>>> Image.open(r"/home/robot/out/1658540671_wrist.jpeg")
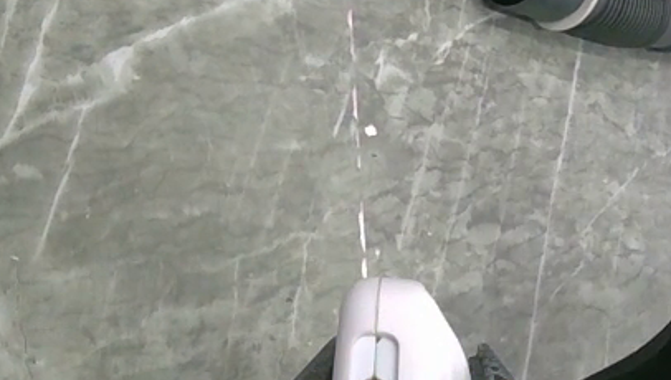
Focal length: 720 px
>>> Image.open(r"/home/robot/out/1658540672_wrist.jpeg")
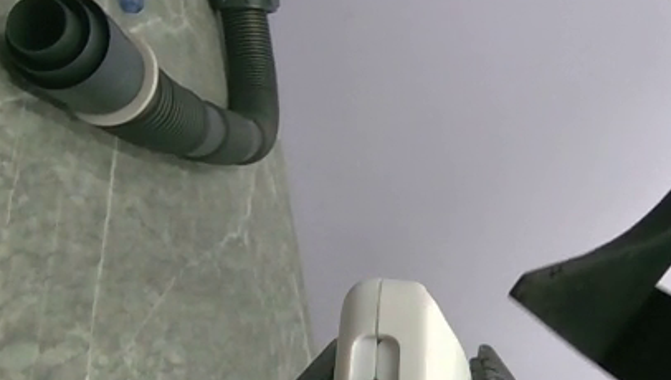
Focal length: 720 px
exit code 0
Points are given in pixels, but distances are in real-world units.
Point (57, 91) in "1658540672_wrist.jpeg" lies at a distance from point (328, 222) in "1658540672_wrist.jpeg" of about 537 millimetres.
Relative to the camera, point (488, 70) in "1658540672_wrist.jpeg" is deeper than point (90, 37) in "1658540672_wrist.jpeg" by 529 millimetres.
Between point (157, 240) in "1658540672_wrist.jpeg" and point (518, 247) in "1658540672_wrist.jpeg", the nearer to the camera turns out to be point (157, 240) in "1658540672_wrist.jpeg".
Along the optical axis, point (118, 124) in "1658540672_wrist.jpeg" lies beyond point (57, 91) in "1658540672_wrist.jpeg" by 59 millimetres.
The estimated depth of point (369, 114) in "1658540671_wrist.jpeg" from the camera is 366 millimetres.
